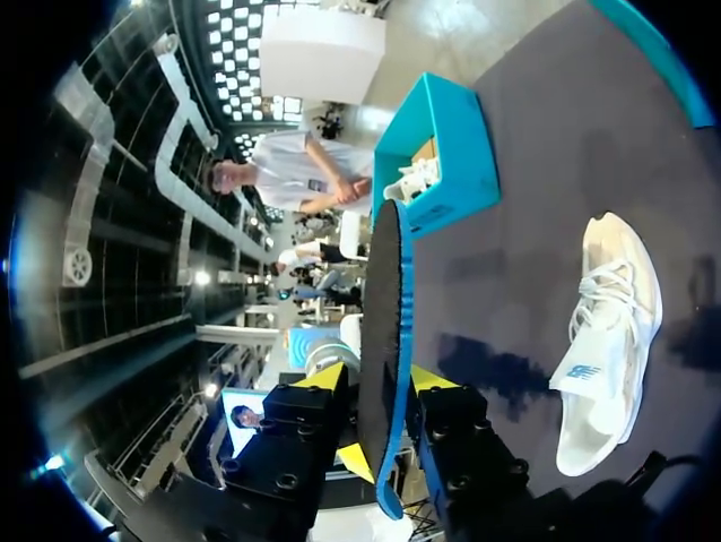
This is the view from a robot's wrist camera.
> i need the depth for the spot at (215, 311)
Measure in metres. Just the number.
6.366
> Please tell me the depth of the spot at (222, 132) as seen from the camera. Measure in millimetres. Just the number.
5473
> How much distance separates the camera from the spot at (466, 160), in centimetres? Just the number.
35.9
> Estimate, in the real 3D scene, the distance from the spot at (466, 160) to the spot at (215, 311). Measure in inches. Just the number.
306.4
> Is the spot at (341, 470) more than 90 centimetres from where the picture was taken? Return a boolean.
True
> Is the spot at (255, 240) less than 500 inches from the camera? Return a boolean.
True
